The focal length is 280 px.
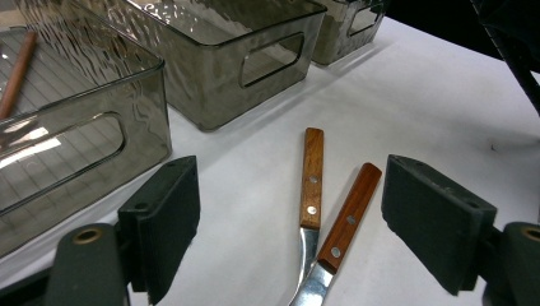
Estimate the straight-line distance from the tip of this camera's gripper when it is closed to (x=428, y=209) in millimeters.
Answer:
51

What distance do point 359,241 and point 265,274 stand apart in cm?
6.8

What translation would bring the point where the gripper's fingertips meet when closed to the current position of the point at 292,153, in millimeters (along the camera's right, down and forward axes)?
(9, -7, 117)

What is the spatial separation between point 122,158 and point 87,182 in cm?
2.3

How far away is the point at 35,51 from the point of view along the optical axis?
268 mm

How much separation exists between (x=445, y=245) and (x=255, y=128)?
0.188 m

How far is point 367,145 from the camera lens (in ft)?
0.827

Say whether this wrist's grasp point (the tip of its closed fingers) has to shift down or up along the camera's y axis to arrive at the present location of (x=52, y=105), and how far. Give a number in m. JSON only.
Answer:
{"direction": "up", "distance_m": 0.028}

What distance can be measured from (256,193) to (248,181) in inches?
0.45

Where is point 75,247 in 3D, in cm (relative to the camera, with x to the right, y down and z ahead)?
(-4.2, 2.0, 5.9)

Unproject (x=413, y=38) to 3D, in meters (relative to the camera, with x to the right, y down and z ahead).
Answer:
(0.237, -0.189, 0.454)

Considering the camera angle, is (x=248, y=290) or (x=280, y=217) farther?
(x=280, y=217)

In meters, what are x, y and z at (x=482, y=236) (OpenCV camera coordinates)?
(0.050, 0.020, 0.065)

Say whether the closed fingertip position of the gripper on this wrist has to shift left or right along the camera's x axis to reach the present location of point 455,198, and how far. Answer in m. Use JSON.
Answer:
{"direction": "right", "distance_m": 0.037}

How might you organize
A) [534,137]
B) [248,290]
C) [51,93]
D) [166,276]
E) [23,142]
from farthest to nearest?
[534,137]
[51,93]
[248,290]
[23,142]
[166,276]

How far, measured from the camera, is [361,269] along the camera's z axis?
0.557 feet

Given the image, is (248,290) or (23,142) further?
(248,290)

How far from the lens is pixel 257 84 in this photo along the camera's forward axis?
24.3 centimetres

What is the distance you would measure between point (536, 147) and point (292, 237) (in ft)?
0.989

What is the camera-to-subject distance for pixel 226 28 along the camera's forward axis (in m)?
0.366

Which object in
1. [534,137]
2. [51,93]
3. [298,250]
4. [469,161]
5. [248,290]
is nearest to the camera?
[248,290]

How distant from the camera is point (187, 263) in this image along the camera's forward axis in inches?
6.17

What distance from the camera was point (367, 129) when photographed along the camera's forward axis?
0.883 feet

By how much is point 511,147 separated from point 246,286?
0.308m

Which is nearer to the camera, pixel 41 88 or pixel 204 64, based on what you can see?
pixel 204 64

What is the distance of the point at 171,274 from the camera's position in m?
0.075

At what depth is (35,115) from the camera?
115mm
